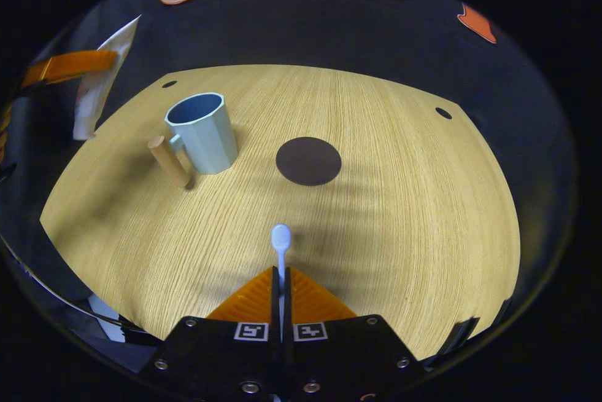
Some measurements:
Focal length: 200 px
need width of the coaster at <308, 161>
Options: 508 millimetres | 158 millimetres | 283 millimetres | 88 millimetres
=> 88 millimetres
Which is nearer in depth, the coaster at <308, 161> or the cup at <200, 132>?
Options: the coaster | the cup
=> the cup
Which is at a greater distance from the camera, the toothbrush at <281, 240> or the wooden desktop at <405, 206>?
Options: the wooden desktop | the toothbrush
=> the wooden desktop
